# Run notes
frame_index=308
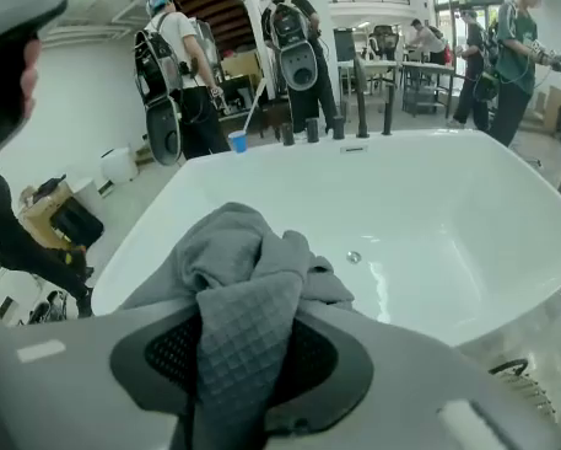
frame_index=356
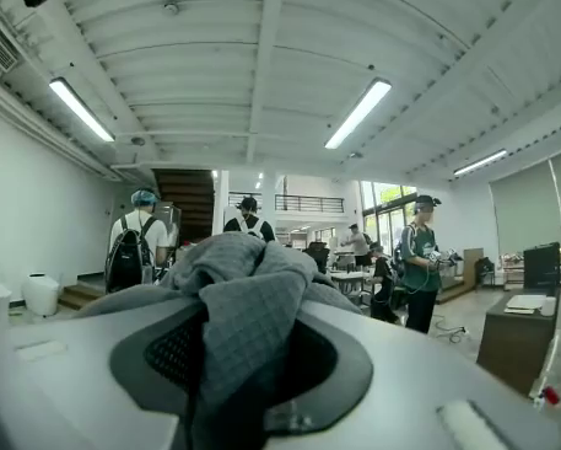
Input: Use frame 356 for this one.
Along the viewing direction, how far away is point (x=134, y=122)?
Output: 5.7 feet
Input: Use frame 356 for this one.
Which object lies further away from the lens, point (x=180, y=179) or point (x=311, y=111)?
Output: point (x=180, y=179)
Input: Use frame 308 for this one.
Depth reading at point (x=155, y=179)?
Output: 6.9 feet
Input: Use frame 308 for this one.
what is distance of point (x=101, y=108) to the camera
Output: 5.9 feet
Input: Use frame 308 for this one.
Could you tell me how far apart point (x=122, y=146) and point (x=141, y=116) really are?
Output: 3.1 feet
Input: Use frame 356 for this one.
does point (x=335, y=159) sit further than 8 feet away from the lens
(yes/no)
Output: yes
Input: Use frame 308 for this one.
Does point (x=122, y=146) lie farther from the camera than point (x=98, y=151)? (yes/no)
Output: yes
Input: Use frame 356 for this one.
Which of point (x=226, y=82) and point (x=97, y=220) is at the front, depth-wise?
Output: point (x=226, y=82)
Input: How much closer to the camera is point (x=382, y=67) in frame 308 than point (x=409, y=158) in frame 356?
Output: 4.7 feet
